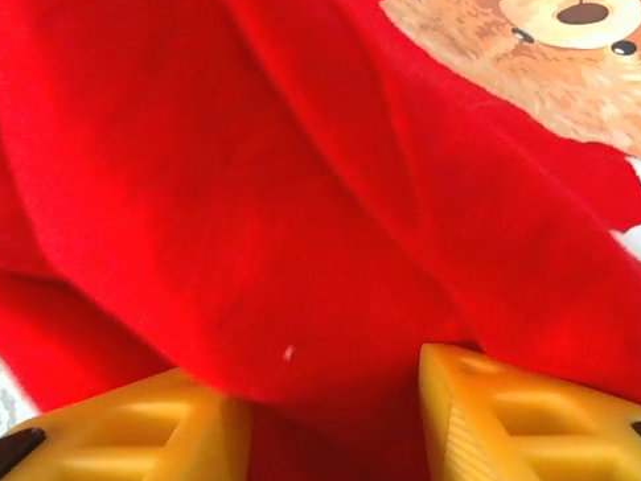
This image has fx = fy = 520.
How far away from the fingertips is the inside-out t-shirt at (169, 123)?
53 millimetres.

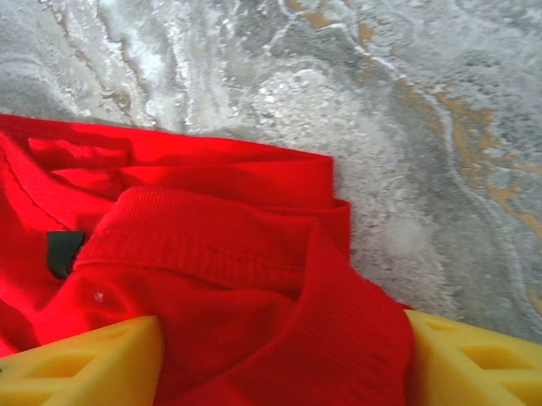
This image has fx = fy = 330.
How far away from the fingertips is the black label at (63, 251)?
71 millimetres.

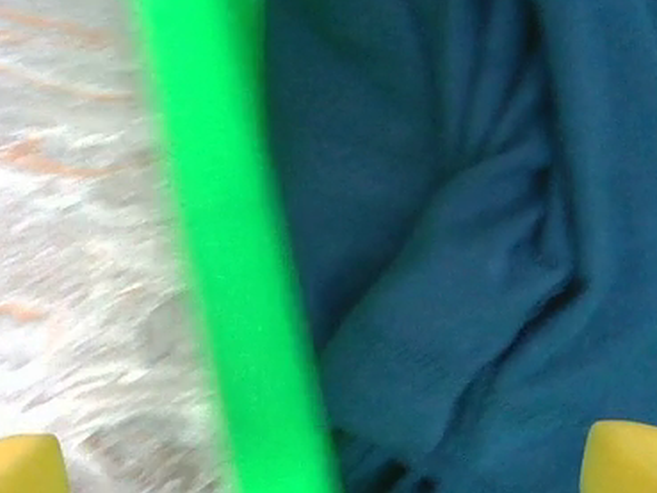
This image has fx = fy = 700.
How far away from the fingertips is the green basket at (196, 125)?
57 millimetres.

